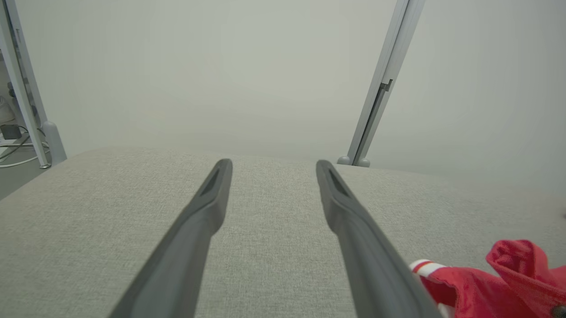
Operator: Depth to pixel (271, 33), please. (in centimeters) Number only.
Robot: 56.6
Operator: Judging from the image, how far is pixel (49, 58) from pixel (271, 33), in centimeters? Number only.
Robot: 65.4
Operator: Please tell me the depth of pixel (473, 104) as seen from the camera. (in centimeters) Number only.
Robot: 66.1
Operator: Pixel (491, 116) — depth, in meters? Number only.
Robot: 0.680
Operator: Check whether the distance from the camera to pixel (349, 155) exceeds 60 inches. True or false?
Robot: False.
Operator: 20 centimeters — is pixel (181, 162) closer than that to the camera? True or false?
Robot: False.
